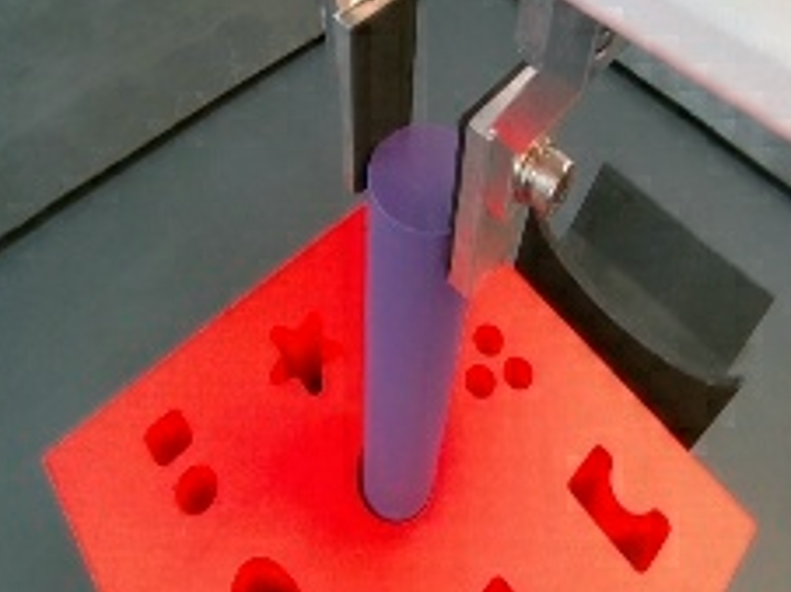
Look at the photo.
Question: What's the grasp width for the long purple cylinder (m)? Number only.
Answer: 0.029

Question: What's the span of the long purple cylinder along its longest direction (m)? Number only.
Answer: 0.128

Question: Give the depth of the long purple cylinder relative to the camera. Answer in m. Number only.
Answer: 0.156

